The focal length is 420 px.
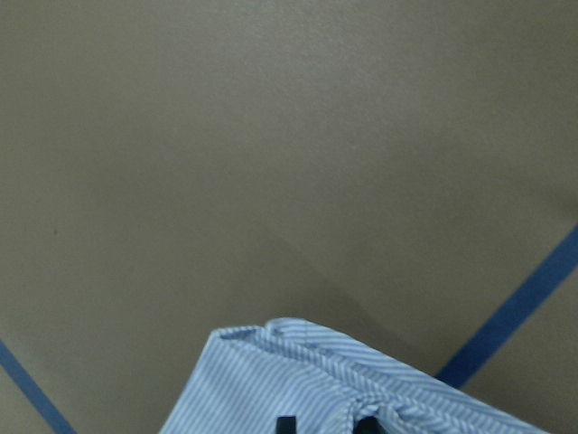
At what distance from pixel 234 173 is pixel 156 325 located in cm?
8.4

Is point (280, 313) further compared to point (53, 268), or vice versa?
point (53, 268)

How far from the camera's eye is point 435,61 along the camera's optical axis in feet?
0.56

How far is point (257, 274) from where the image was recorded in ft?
0.62

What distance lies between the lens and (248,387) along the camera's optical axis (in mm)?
174

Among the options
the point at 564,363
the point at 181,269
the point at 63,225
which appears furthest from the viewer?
the point at 63,225

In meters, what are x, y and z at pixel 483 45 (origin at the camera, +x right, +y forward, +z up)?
(0.076, 0.165, 0.067)

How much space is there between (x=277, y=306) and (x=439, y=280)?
0.229 ft

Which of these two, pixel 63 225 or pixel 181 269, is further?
pixel 63 225

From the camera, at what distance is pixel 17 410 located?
0.748 feet

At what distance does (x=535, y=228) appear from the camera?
0.516 ft

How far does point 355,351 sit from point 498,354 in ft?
0.18

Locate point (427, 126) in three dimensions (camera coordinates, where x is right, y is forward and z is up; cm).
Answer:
(5.6, 17.0, 3.7)

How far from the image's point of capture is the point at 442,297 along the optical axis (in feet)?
0.54

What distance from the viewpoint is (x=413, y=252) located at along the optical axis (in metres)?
0.17

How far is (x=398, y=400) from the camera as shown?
15.7 cm

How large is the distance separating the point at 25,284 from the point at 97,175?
0.07 m

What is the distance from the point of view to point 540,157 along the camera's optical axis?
158 millimetres

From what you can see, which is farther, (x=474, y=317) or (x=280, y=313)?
(x=280, y=313)

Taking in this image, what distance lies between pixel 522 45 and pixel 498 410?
14.0 centimetres

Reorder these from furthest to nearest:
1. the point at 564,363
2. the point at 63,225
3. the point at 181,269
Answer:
the point at 63,225
the point at 181,269
the point at 564,363

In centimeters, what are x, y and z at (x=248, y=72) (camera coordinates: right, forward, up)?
(-1.9, 19.5, 6.7)

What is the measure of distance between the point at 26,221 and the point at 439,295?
216 mm
